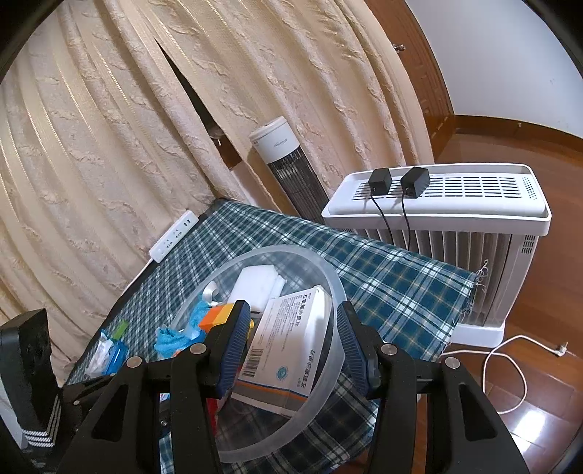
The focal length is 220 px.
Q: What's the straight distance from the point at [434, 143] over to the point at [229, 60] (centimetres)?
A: 169
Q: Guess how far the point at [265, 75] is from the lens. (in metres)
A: 0.51
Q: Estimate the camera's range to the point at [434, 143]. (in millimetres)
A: 1428
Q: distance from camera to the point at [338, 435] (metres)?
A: 0.11
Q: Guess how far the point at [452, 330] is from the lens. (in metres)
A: 0.12
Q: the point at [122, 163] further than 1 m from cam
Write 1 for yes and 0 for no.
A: 0
